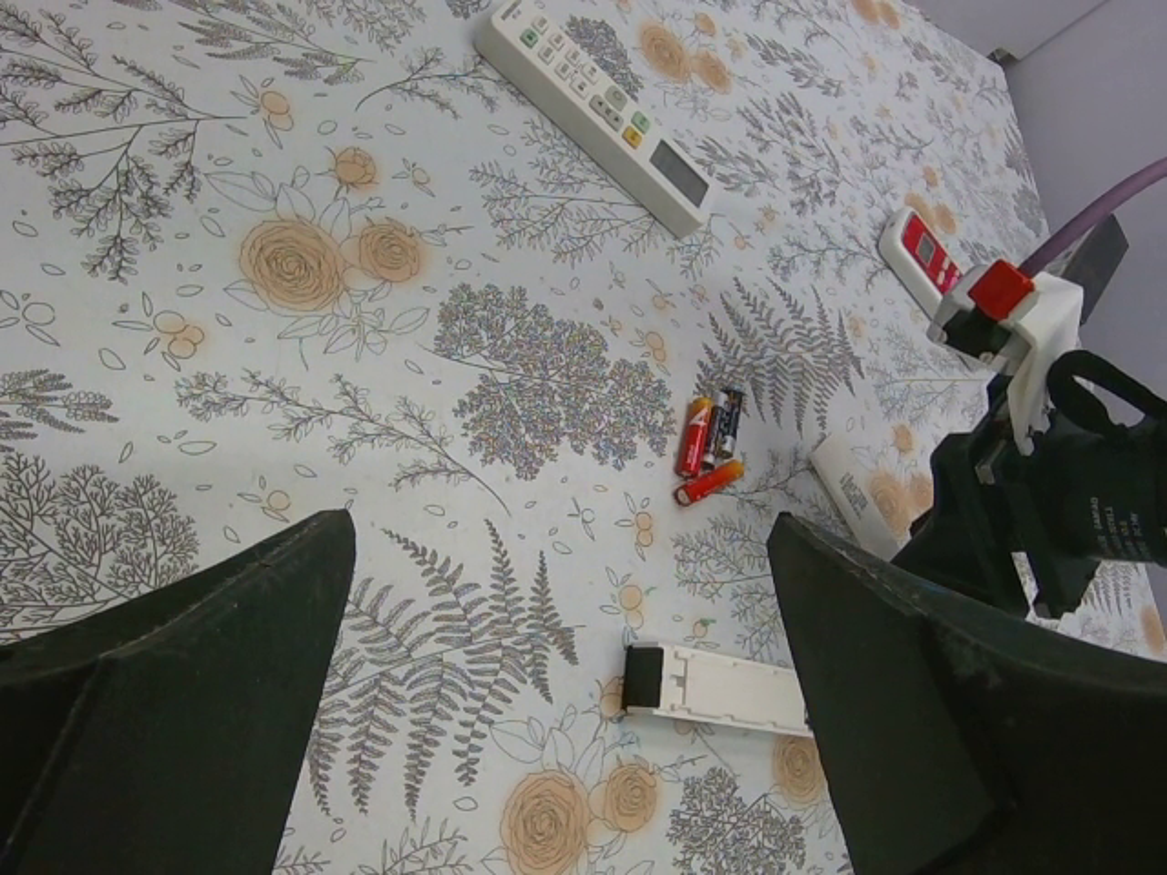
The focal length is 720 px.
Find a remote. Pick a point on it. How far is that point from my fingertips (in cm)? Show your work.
Where the fingertips would meet: pixel (562, 530), depth ≈ 14.9 cm
Remote: pixel (520, 41), depth ≈ 34.6 cm
Ahead = object depth - fingertip depth = 34.6 - 14.9 = 19.7 cm
Right of the fingertips ≈ -2.2 cm
Down from the fingertips ≈ -21.4 cm
Total distance = sqrt(ahead^2 + right^2 + down^2) = sqrt(19.7^2 + (-2.2)^2 + (-21.4)^2) = 29.2 cm
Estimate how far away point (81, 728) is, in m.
0.07
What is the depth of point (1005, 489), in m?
0.30
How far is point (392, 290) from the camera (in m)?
0.30
